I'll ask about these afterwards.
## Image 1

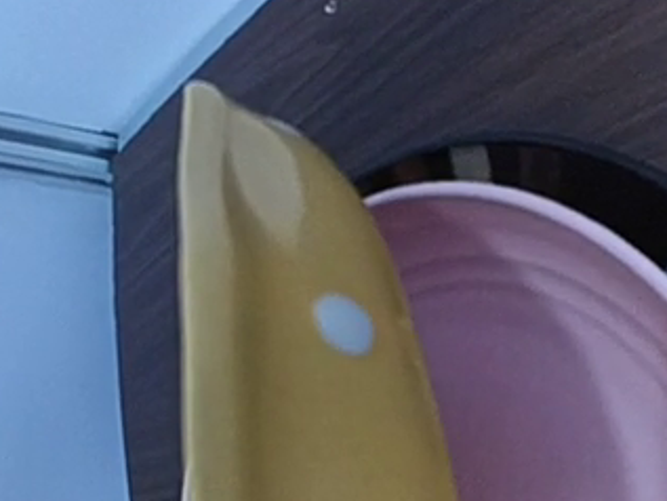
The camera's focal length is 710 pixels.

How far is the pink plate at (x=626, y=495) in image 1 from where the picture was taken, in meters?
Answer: Approximately 0.140 m
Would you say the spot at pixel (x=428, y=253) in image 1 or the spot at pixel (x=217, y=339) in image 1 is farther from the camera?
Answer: The spot at pixel (x=428, y=253) in image 1
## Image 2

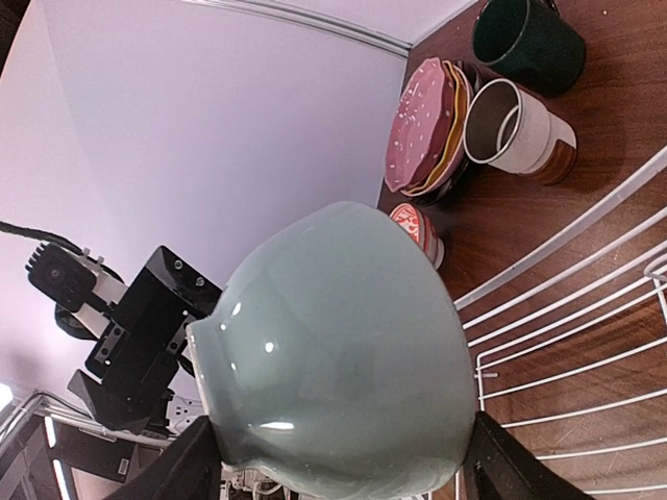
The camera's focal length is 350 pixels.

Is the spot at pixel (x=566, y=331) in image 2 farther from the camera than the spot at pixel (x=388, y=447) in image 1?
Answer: Yes
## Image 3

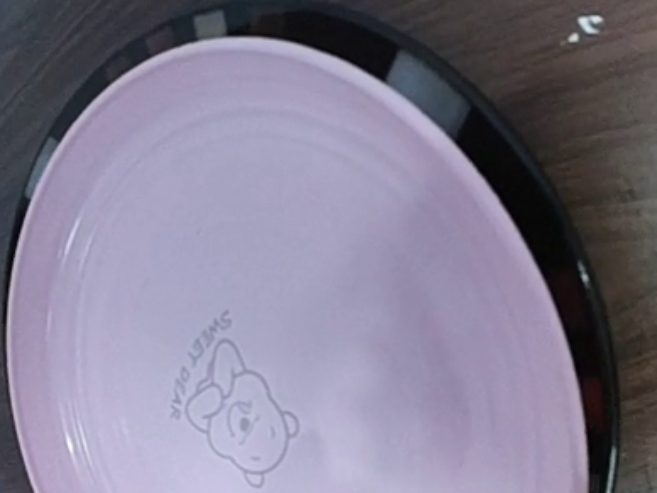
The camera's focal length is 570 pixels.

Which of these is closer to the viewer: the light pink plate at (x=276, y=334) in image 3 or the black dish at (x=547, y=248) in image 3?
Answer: The black dish
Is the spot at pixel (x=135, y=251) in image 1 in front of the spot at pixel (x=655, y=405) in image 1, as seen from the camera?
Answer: No
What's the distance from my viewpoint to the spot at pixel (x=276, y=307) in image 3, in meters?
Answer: Approximately 0.156 m
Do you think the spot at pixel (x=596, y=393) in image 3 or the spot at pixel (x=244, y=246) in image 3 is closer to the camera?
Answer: The spot at pixel (x=596, y=393) in image 3
